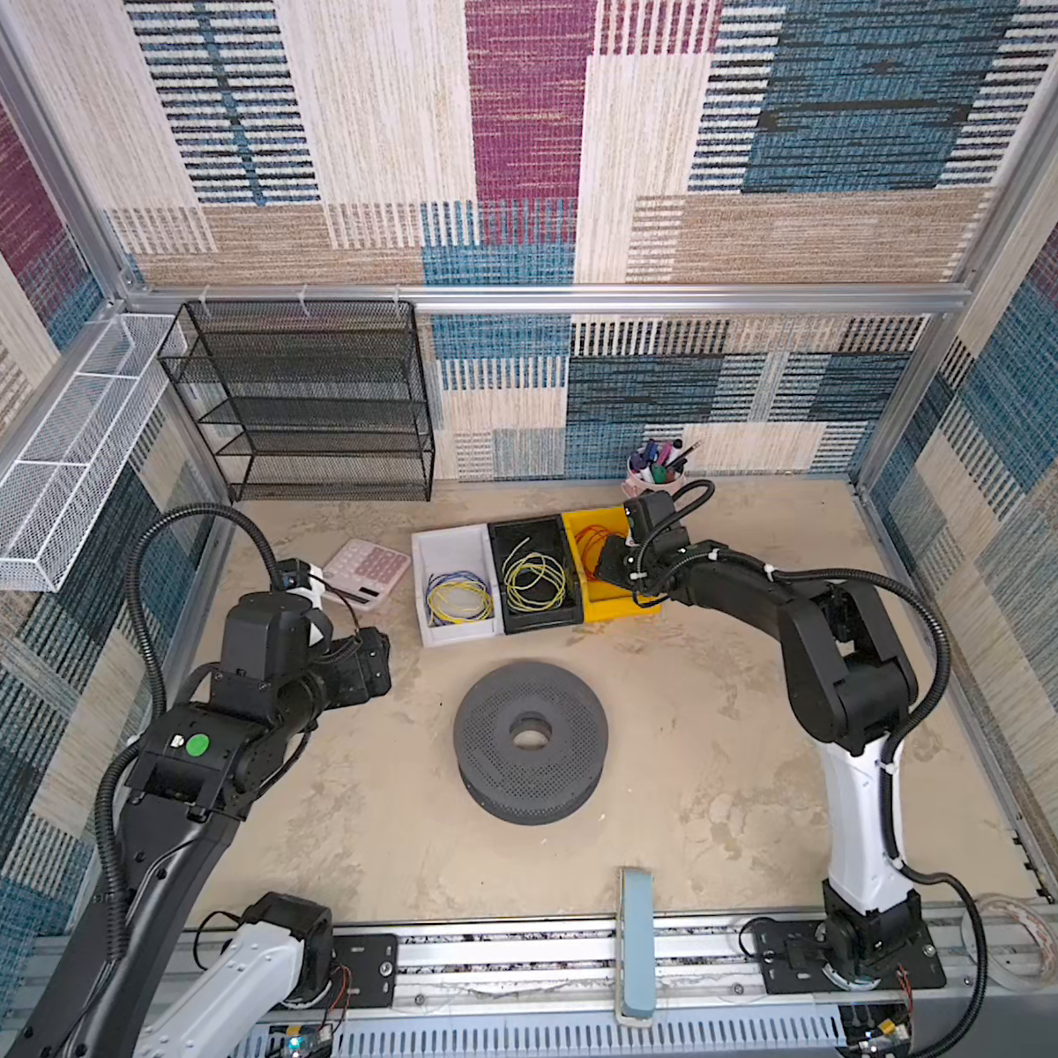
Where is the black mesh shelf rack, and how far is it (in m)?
(320, 400), 1.125 m
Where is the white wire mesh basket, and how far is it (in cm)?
(33, 529), 71.6 cm
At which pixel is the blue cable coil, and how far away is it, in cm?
(466, 598), 101.6 cm
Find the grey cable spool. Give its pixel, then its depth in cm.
(523, 787), 80.9 cm
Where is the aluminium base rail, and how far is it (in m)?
(529, 987), 0.737 m
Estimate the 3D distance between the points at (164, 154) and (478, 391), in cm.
52.5
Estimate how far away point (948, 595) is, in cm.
105.9
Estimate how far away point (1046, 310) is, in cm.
84.6
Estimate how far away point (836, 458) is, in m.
1.257
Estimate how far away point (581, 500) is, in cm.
120.4
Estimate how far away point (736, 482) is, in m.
1.269
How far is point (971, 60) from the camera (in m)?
0.782
